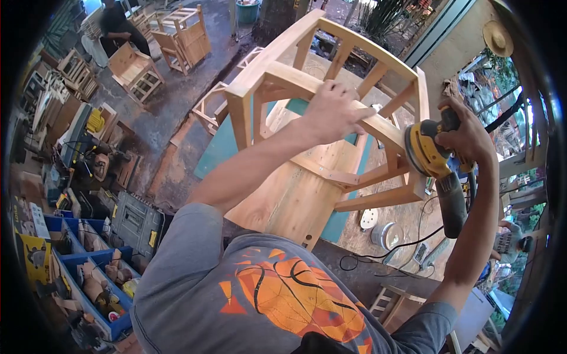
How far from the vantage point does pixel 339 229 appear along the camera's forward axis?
0.734 m

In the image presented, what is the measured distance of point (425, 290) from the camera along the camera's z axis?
50.22 inches

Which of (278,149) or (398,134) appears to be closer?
(278,149)

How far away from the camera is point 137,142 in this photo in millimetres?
1521

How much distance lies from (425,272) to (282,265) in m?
1.094

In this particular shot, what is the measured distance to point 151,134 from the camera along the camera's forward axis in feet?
5.164

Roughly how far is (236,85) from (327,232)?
656 millimetres

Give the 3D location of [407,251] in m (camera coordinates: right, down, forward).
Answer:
(0.707, 0.442, 0.788)

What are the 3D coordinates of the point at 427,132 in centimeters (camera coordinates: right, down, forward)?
(28.0, -8.1, 26.7)

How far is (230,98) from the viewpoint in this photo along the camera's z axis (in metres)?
0.304

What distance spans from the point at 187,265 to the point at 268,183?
20.64 inches

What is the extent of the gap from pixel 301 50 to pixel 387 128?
1.459 feet

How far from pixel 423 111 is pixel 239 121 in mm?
478

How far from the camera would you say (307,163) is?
0.689m

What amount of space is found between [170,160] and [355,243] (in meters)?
1.752

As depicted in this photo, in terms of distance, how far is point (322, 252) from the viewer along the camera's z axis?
1665 millimetres

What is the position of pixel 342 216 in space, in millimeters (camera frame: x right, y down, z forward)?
(257, 187, 747)

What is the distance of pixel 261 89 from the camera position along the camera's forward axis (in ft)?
1.218

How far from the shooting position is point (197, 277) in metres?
0.171
